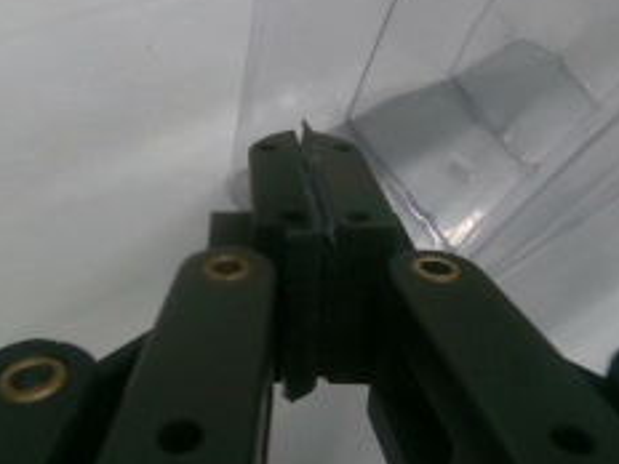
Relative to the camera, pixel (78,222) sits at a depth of 5 inches.
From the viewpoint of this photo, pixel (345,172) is 4 inches away.
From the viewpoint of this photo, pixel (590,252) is 6 inches away.
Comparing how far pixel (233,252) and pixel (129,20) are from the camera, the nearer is pixel (233,252).
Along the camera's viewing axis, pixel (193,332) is 3 inches out.
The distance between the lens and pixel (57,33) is 6 inches.
